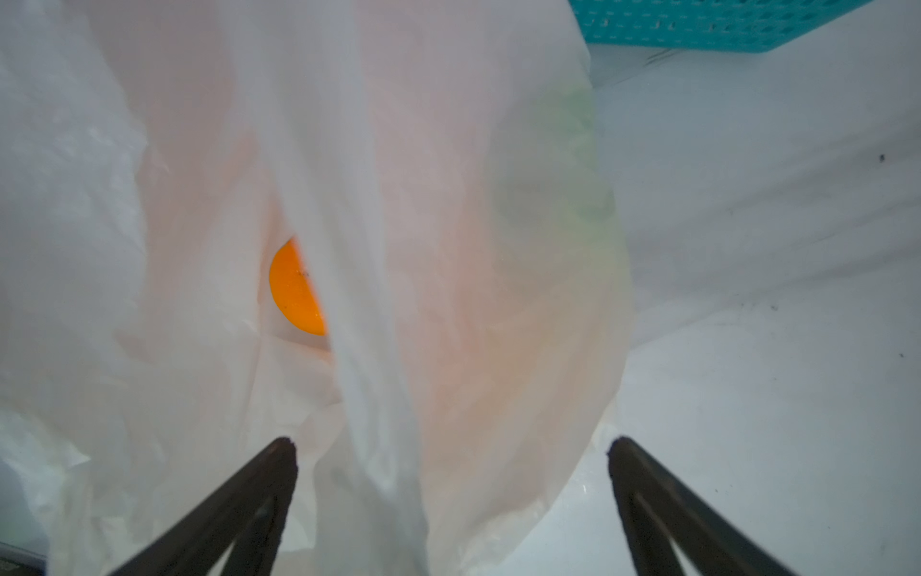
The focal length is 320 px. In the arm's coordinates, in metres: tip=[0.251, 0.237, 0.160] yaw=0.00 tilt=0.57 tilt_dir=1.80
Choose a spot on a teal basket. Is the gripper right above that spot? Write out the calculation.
Teal basket: at (702, 25)
Spot straight below the gripper: (474, 364)
Error right in the image ≈ 0.145 m
Error up in the image ≈ 0.200 m
Image right, in the arm's axes = (cos(yaw), sin(yaw)) = (cos(0.00), sin(0.00)) = (1.000, 0.000)
Image up, in the arm's axes = (-sin(yaw), cos(yaw)) = (0.000, 1.000)
Move = error right × image right + error up × image up = 0.145 × (1.000, 0.000) + 0.200 × (0.000, 1.000) = (0.145, 0.200) m
Goal = tip + move = (0.251, 0.237) + (0.145, 0.200) = (0.396, 0.437) m
Distance to move = √(0.145² + 0.200²) = 0.247 m
Lined up (within 0.02 m)? 0.247 ≥ 0.02, so no
